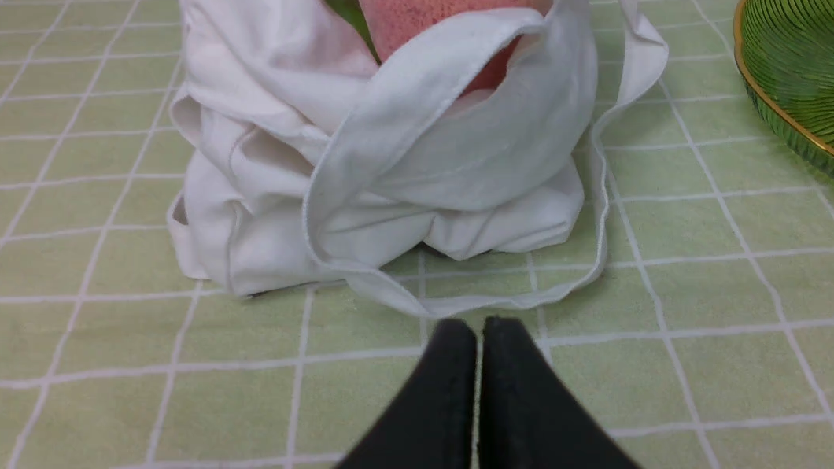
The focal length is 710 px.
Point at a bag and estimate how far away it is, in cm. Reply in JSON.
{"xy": [351, 167], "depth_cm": 22.2}
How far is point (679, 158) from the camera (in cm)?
35.9
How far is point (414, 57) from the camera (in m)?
0.211
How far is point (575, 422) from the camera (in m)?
0.083
